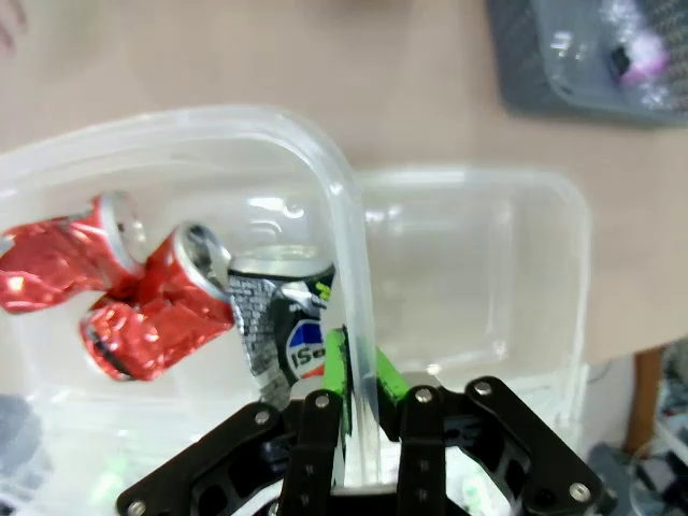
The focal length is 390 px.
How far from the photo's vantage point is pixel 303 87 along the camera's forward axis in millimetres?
334

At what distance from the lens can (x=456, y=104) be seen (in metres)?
0.331

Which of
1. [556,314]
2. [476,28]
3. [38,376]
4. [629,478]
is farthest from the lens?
[629,478]

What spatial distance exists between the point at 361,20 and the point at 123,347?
13.13 inches

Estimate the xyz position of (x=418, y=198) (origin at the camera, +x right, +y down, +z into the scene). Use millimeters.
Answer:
(68, -62, 351)

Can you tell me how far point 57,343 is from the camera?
1.293 feet

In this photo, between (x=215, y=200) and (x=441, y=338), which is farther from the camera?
(x=441, y=338)

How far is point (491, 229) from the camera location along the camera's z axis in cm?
35.4

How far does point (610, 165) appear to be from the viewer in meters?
0.334

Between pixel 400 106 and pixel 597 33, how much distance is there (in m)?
0.244

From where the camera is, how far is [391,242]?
0.360 metres

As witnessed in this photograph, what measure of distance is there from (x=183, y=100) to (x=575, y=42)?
0.404 metres

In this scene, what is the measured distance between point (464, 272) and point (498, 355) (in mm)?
99

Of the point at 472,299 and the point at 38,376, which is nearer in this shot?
the point at 472,299

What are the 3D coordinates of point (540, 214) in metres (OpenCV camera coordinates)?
(0.192, -0.050, 0.349)

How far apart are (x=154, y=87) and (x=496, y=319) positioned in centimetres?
42.1

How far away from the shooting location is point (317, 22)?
31.9 centimetres

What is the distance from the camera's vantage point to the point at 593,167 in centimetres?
33.6

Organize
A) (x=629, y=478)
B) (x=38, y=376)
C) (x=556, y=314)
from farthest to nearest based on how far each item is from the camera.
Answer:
(x=629, y=478) > (x=38, y=376) > (x=556, y=314)

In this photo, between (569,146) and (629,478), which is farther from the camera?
(629,478)

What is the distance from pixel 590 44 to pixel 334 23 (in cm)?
26.8

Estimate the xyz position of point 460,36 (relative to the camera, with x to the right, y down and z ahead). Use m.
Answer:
(0.111, -0.219, 0.316)

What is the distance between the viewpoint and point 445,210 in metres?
0.352
